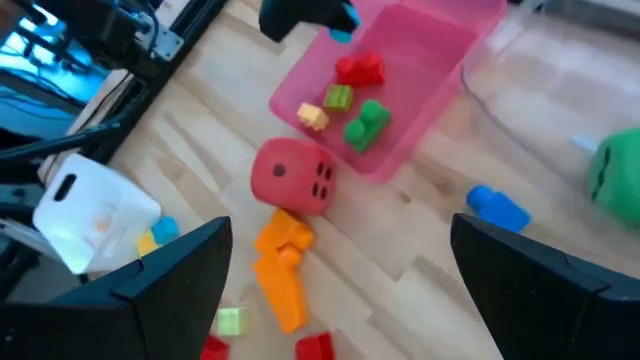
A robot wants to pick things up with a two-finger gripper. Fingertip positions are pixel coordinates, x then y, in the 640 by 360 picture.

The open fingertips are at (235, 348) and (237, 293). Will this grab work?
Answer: Yes

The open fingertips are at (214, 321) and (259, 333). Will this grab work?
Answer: Yes

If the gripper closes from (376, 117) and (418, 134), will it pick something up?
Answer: No

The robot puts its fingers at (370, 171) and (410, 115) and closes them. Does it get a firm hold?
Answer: No

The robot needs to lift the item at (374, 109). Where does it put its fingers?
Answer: [[348, 118], [387, 146]]

